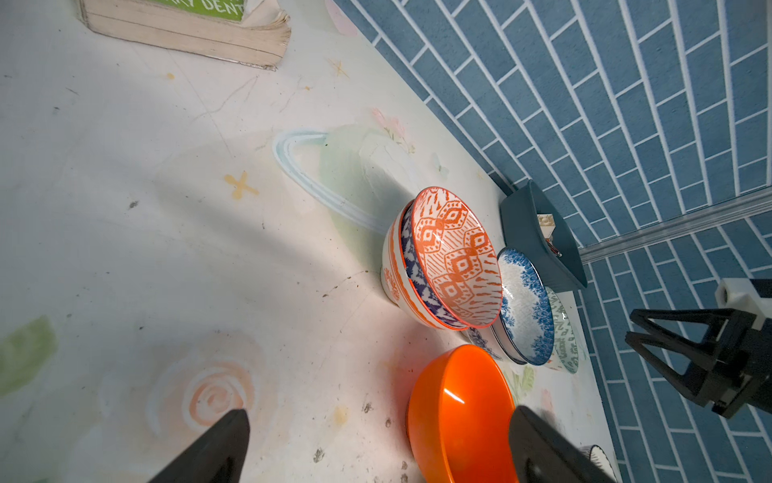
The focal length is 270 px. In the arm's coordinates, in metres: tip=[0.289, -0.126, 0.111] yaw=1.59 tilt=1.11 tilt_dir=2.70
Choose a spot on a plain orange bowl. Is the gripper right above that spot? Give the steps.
Plain orange bowl: pixel (462, 405)
Going straight down, the gripper lands at: (264, 407)
Gap right in the image: about 0.181 m
Gap up in the image: about 0.000 m
Image right, in the arm's axes = (cos(yaw), sin(yaw)) = (cos(1.59), sin(1.59)) = (-0.019, 1.000)
Image up, in the arm's axes = (-sin(yaw), cos(yaw)) = (-1.000, -0.019)
Move = gap right * image right + gap up * image up = 0.181 * (-0.019, 1.000) + 0.000 * (-1.000, -0.019) = (-0.003, 0.181) m
Target = tip + move = (0.289, -0.126) + (-0.003, 0.181) = (0.286, 0.055) m
Length of the move = sqrt((-0.003)^2 + 0.181^2) = 0.181 m
Lined up (within 0.02 m)? 0.181 >= 0.02, so no
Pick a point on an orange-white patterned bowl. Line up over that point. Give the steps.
Orange-white patterned bowl: pixel (454, 247)
Going straight down, the gripper lands at: (264, 407)
Gap right in the image: about 0.152 m
Gap up in the image: about 0.136 m
Image right, in the arm's axes = (cos(yaw), sin(yaw)) = (cos(1.59), sin(1.59)) = (-0.019, 1.000)
Image up, in the arm's axes = (-sin(yaw), cos(yaw)) = (-1.000, -0.019)
Move = gap right * image right + gap up * image up = 0.152 * (-0.019, 1.000) + 0.136 * (-1.000, -0.019) = (-0.139, 0.149) m
Target = tip + move = (0.289, -0.126) + (-0.139, 0.149) = (0.150, 0.023) m
Length of the move = sqrt((-0.139)^2 + 0.149^2) = 0.204 m
Lined up before moving (within 0.02 m)? 0.204 >= 0.02, so no
